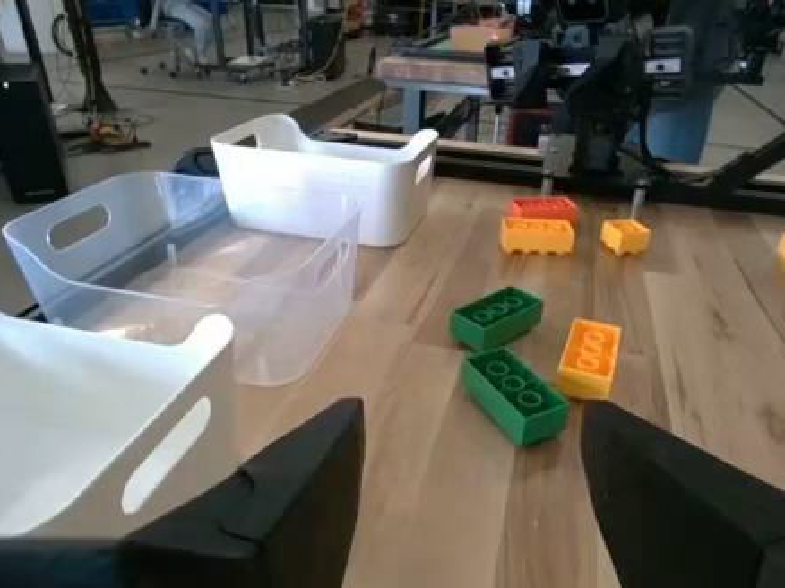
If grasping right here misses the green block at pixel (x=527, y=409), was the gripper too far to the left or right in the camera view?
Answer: left
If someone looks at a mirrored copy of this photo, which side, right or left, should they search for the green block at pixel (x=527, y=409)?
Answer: left
